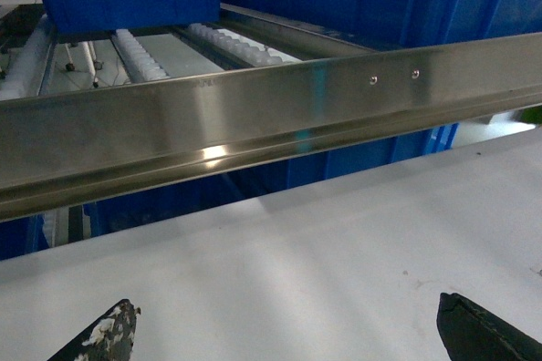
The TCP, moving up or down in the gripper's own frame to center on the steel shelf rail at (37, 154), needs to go 26 millimeters down.
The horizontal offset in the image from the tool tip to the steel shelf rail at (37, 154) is 183 millimeters left.
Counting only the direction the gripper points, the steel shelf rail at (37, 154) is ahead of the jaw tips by 207 millimeters.
